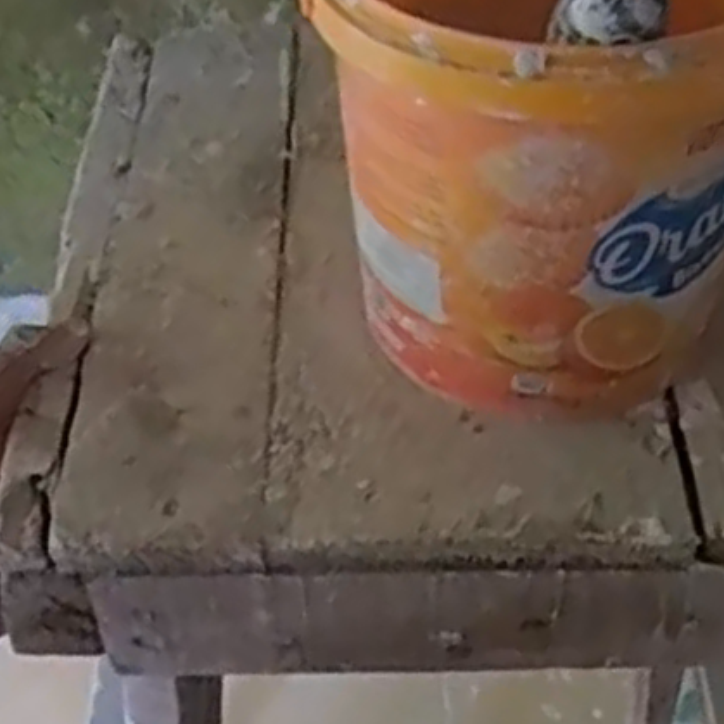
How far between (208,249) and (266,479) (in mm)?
134

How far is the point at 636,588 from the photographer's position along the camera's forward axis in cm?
41.5

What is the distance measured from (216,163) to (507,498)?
0.232 m

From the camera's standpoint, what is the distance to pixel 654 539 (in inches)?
15.72

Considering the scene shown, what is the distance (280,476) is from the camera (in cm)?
42.4

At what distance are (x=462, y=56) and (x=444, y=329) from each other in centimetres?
11.9

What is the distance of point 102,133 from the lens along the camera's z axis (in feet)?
1.859

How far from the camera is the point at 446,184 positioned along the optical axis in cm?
36.5

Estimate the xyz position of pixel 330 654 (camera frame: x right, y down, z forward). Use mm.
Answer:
(-12, 109, 436)

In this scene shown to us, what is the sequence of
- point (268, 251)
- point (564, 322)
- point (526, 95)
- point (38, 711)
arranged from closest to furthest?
point (526, 95) → point (564, 322) → point (268, 251) → point (38, 711)

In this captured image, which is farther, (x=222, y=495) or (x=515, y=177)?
(x=222, y=495)

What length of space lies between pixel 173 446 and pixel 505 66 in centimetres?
19.5

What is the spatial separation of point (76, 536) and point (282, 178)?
210mm

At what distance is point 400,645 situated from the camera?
435 millimetres

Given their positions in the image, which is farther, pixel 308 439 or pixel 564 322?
pixel 308 439

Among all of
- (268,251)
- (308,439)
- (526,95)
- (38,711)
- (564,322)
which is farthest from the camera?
(38,711)

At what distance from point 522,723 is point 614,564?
1207 mm

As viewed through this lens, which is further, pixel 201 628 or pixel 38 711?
pixel 38 711

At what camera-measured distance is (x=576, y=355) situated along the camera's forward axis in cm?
40.6

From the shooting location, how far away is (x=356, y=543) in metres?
0.404

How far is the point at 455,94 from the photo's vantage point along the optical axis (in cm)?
33.3

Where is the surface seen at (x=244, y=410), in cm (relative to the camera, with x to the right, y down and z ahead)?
(-4.5, 1.9, 44.7)

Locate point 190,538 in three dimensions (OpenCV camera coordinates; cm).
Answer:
(-5.9, 6.1, 40.6)
